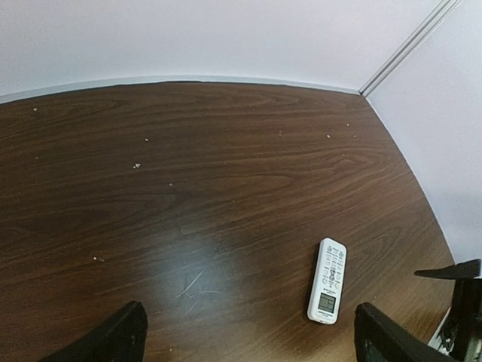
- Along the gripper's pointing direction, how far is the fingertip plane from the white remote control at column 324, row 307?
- Looks like 165 millimetres.
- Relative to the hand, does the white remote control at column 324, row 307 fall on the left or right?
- Right.
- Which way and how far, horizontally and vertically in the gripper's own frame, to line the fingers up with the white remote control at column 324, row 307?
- Move the gripper 107 millimetres right and 201 millimetres down.
